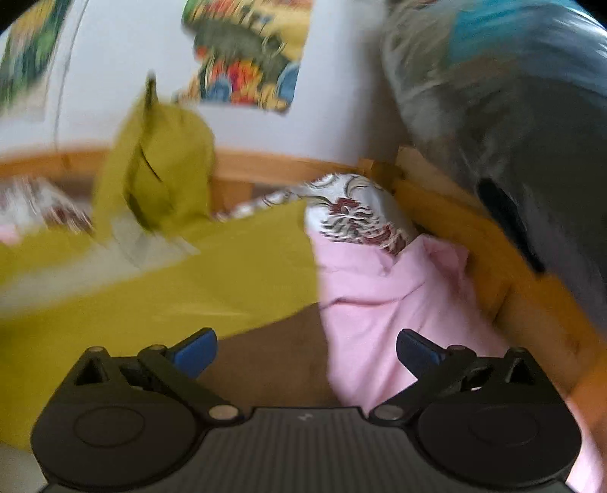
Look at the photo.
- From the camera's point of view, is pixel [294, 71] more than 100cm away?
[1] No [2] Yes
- [1]
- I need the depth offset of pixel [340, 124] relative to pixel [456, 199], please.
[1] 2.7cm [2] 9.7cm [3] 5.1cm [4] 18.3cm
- [4]
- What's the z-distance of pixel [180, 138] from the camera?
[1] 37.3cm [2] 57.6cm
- [1]
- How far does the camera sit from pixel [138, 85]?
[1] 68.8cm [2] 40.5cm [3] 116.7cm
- [2]
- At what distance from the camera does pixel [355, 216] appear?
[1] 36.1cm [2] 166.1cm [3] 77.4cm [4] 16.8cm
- [1]
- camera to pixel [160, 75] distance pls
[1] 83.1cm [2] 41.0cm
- [2]
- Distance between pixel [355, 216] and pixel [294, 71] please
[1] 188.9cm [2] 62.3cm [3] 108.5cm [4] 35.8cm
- [4]
